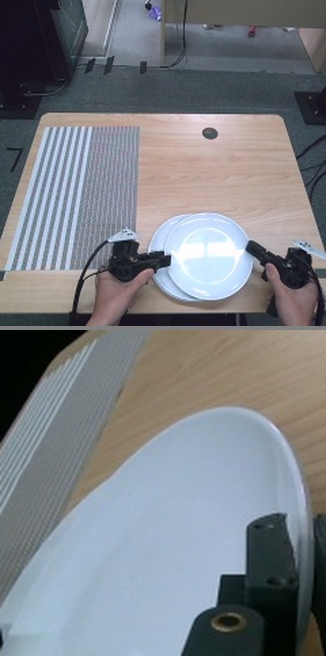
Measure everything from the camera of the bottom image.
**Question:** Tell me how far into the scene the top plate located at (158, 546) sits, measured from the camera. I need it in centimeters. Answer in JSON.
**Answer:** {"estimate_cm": 21.6}

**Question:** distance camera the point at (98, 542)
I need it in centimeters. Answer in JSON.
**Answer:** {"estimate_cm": 25.0}

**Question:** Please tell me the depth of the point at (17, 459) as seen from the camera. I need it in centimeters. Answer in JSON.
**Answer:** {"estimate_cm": 57.5}

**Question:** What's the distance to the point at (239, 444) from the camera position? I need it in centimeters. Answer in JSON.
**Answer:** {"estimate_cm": 18.1}

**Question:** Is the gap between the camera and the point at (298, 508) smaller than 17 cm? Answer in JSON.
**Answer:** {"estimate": true}

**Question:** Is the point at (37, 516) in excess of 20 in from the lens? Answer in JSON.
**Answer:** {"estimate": false}

